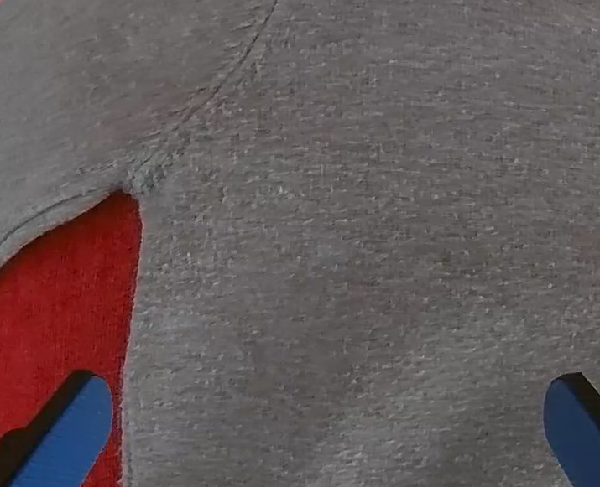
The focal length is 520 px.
Can you tell how far point (486,105) is from the camera? Tell me briefly. -> Roughly 174 mm from the viewpoint.
Say how far point (581,307) is from the sweater near (487,173). Tell me briefly. -> 57 mm
From where this photo was taken, how far away is the sweater near (487,173)? Tell me briefly. -> 171 mm from the camera.
Estimate the camera's range to point (581,307). Answer in a sentence. -> Point (581,307) sits about 158 mm away.
Give an estimate of the distance between point (84,256) and point (58,43). Answer in a sentence. -> It comes to 93 mm.
How far is point (302,126) from me, looking through this camera? Tell me briefly. -> Estimated at 179 mm.
Point (84,256) — depth? Tell me briefly. -> Roughly 193 mm from the viewpoint.
Quick one: depth of point (167,132)? Answer in a sentence. -> I'd estimate 183 mm.
